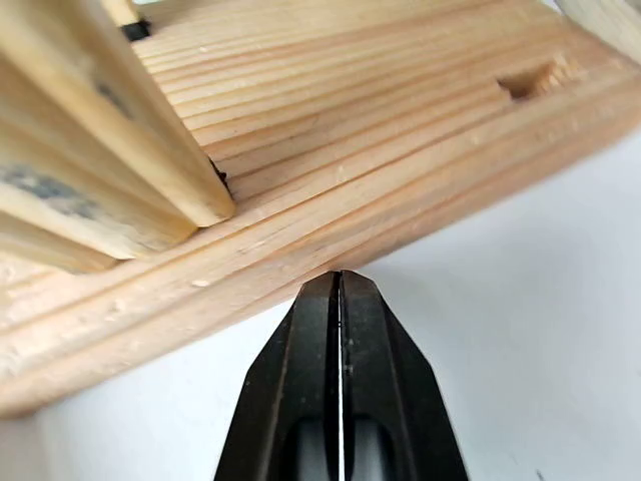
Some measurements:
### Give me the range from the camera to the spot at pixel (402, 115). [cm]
10.6 cm.

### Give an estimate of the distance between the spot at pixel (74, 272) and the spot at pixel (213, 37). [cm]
11.6 cm.

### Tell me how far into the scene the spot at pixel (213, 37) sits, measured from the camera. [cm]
13.5 cm.

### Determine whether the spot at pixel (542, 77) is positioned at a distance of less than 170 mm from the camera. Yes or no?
Yes.

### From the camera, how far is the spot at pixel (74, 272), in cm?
8.5 cm.

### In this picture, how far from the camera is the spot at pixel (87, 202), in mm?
66 mm.

